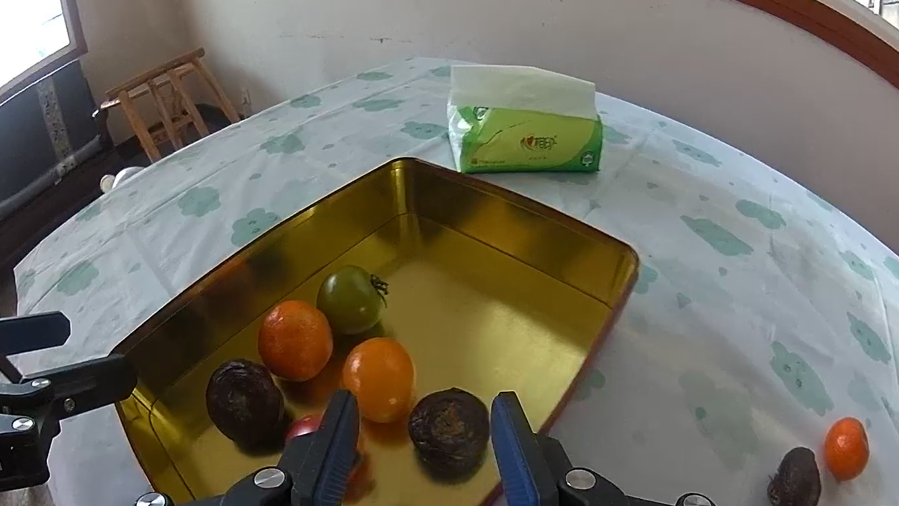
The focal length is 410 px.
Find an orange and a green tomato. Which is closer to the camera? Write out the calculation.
Orange: pixel (294, 332), depth ≈ 18.8 cm
Green tomato: pixel (352, 293), depth ≈ 20.9 cm
Depths: 18.8 < 20.9
Closer: orange
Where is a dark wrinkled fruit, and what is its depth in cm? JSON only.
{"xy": [246, 403], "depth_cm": 17.1}
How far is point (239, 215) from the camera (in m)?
0.327
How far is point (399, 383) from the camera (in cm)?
17.5
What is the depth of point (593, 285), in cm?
22.8
